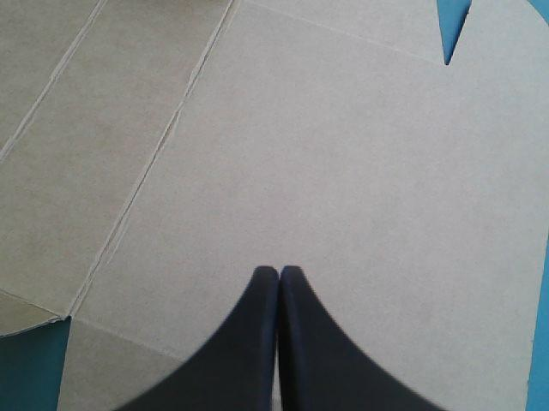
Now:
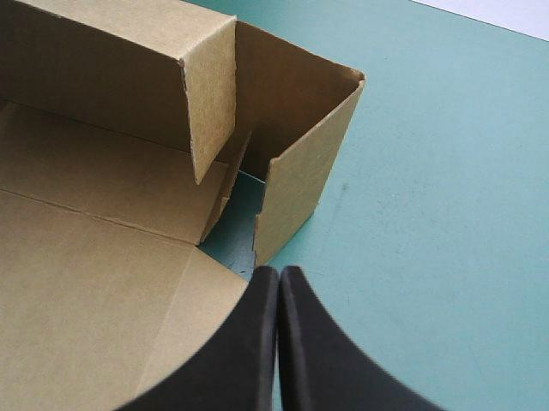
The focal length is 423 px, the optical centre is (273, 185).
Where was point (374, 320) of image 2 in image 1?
[455, 237]
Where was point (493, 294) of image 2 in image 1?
out of view
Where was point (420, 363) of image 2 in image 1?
[515, 291]
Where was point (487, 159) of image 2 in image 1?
out of view
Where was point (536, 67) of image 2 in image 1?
out of view
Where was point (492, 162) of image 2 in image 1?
out of view
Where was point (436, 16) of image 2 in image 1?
out of view
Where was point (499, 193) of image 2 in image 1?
out of view
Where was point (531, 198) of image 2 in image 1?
out of view
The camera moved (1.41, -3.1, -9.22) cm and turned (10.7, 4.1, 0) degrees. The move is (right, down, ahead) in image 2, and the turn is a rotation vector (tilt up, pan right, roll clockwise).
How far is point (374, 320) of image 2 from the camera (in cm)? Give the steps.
Match in image 1: (455, 237)
Lens distortion: small
Without the rotation = (455, 237) rotated by (-10.7, -4.1, 0) degrees = (427, 317)
Shift in x = 427 - 374 = 53 px
Pixels from centre = 427 - 273 = 154 px
Depth = (focal length × move right - pixels from centre × move ahead) / shift = (423 × 1.41 - 154 × (-9.22)) / 53 = (596.43 - (-1419.88)) / 53 = 2016.31 / 53 = 38.0 cm
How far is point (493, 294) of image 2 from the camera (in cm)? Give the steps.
Match in image 1: out of view, so can't triangulate
Depth by eye ≈ 41.4 cm
